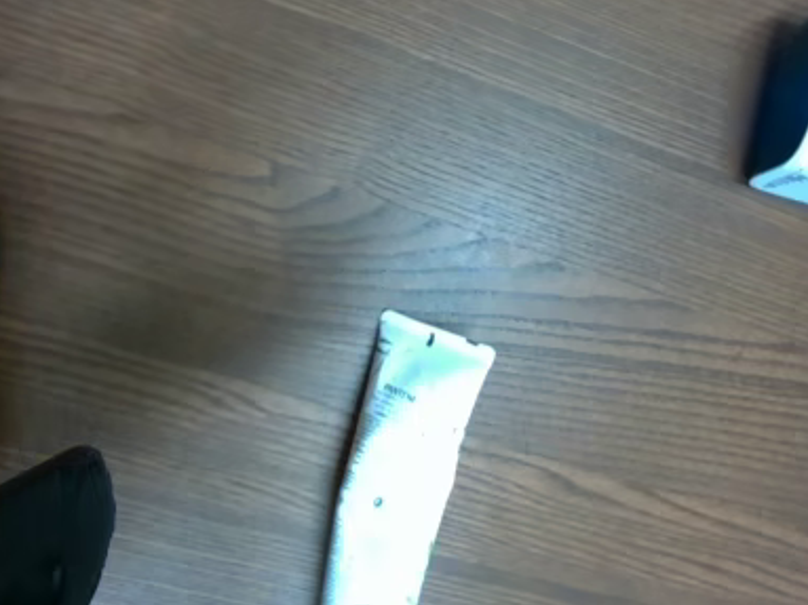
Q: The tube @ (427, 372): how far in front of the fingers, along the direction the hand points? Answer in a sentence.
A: Projected onto the approach axis, the distance from the fingertips to the tube @ (427, 372) comes to 0.249 m.
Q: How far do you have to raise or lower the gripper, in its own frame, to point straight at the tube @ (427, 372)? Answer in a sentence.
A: For the arm to point straight at the tube @ (427, 372), its up/down shift in the tool frame is 0.165 m down.
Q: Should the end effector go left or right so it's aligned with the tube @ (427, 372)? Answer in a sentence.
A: In the photo, the tube @ (427, 372) is found to the left of the gripper.
